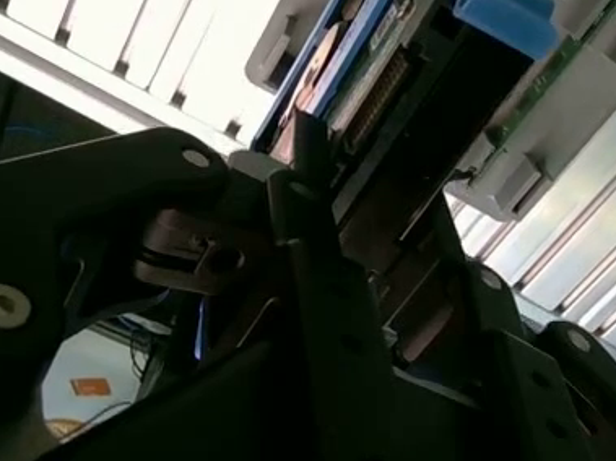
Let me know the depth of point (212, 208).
0.109 m.
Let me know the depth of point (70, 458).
0.062 m.
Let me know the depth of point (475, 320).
0.111 m.
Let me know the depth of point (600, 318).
0.483 m.
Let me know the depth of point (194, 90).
0.412 m.
